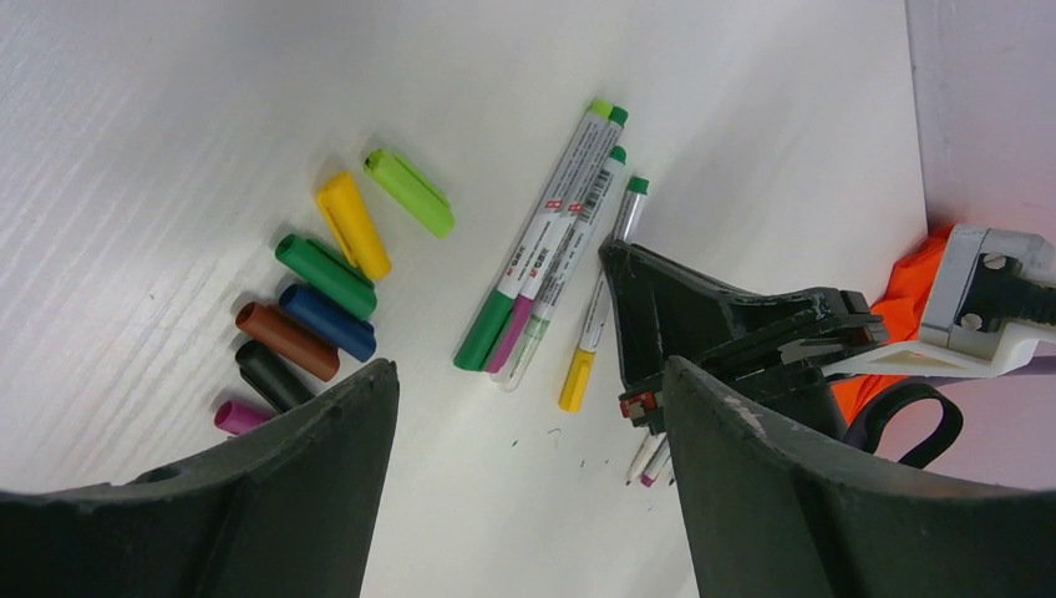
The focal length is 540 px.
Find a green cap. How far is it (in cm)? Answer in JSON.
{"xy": [639, 186], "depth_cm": 28.5}
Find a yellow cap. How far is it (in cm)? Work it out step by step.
Position in the image: (339, 199)
Opposite edges: (330, 181), (378, 278)
Apparent span = sqrt((378 - 330)^2 + (278 - 181)^2) = 108 px
Actual span ≈ 4.0 cm
Distance from the camera = focal length * actual span / apparent span = 540 * 4.0 / 108 = 20.0 cm
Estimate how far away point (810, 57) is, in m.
0.342
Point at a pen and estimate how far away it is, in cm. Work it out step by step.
Position in the image: (607, 180)
Opposite edges: (503, 385), (624, 151)
Apparent span = sqrt((624 - 503)^2 + (385 - 151)^2) = 263 px
Actual span ≈ 13.3 cm
Distance from the camera = focal length * actual span / apparent span = 540 * 13.3 / 263 = 27.3 cm
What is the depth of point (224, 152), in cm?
16.8
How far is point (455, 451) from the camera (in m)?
0.284
